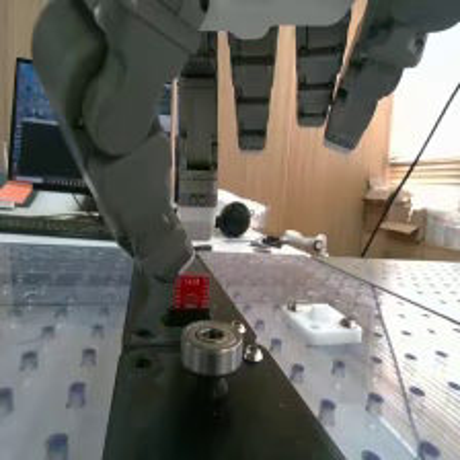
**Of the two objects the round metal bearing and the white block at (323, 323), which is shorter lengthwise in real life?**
The round metal bearing

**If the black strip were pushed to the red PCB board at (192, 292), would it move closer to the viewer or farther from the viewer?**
Farther

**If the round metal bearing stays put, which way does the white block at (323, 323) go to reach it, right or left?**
Left

